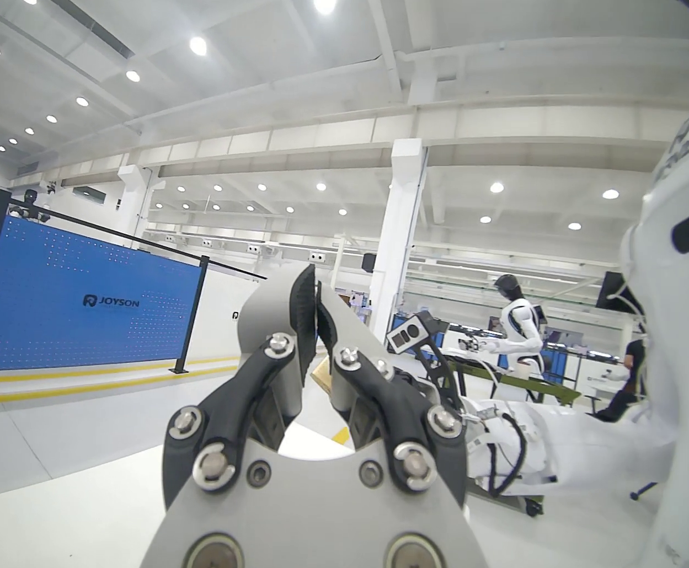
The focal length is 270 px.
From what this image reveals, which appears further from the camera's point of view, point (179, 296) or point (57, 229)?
point (179, 296)

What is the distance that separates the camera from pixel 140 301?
6.500 ft

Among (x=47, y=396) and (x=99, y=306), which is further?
(x=99, y=306)

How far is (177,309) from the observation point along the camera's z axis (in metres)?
2.304

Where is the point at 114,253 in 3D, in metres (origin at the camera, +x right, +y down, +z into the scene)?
(-1.685, -0.223, 1.760)

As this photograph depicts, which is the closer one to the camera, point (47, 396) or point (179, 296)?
point (47, 396)

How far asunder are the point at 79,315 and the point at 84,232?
22.56 inches

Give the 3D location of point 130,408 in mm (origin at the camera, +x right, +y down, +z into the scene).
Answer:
(-1387, 810, 1538)

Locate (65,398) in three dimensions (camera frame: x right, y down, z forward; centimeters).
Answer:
(-171.2, 70.8, 137.2)

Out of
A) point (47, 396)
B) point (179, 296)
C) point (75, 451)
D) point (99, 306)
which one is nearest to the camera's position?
point (75, 451)

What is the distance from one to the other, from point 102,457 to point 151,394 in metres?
0.763

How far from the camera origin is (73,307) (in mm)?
1554

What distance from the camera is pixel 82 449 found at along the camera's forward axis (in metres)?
1.073

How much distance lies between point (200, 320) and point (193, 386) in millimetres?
702

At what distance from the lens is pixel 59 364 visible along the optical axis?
4.971 feet

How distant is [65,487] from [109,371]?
2.079 metres

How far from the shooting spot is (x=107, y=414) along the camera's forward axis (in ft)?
4.556

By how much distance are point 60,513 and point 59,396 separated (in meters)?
1.772

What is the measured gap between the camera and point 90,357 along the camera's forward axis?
1.684m

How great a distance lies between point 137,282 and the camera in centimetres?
193.9

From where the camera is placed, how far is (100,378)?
1741 millimetres

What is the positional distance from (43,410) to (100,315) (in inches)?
28.16

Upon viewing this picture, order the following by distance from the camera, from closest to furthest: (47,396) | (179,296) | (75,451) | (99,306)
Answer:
(75,451) → (47,396) → (99,306) → (179,296)
